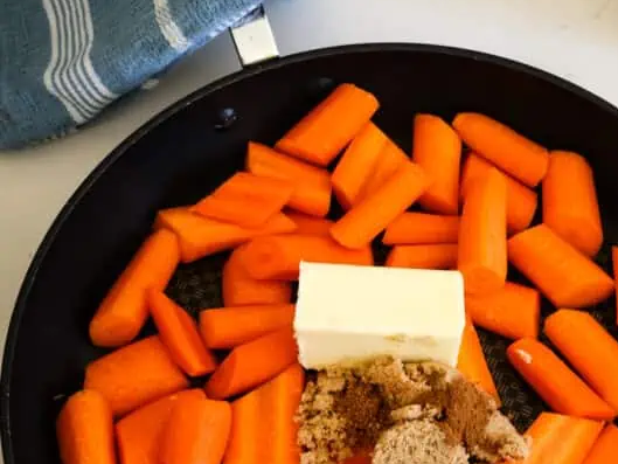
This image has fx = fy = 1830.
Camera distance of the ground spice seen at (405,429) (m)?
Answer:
approx. 0.678 meters
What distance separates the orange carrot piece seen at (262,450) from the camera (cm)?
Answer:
approx. 69.0 centimeters
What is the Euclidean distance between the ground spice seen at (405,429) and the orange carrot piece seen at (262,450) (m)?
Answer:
approx. 0.056 meters
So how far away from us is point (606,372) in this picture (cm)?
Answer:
approx. 71.5 centimeters
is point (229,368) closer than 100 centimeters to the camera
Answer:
yes
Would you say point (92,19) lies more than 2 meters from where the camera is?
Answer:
no
